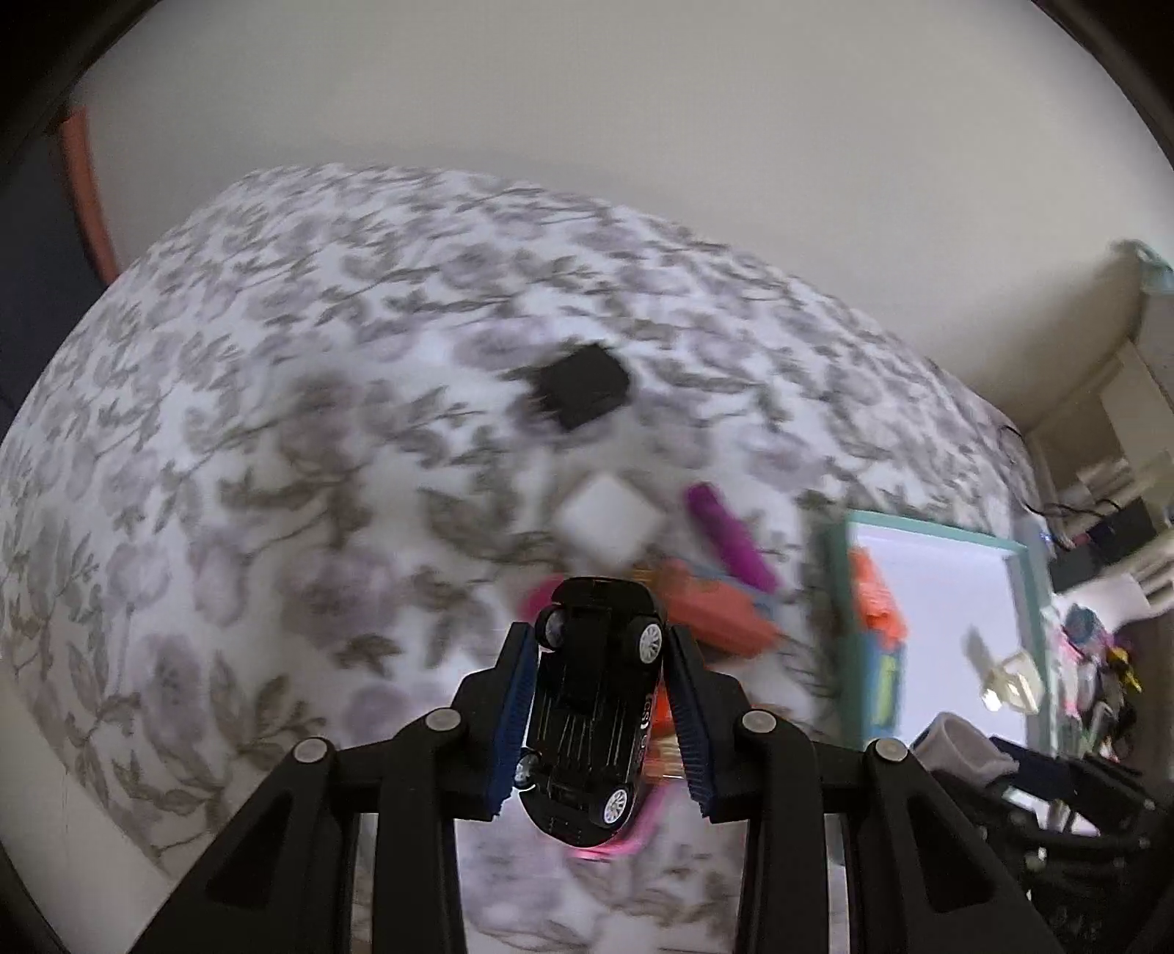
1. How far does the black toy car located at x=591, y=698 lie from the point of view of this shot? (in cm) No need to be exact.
approximately 10 centimetres
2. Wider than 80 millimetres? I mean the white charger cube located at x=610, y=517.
no
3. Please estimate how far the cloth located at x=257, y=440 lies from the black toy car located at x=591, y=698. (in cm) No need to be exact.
approximately 26 centimetres
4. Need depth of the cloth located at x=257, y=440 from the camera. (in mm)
approximately 223 millimetres
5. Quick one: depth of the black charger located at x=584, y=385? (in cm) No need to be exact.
approximately 26 centimetres
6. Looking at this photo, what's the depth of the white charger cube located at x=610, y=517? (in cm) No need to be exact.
approximately 22 centimetres
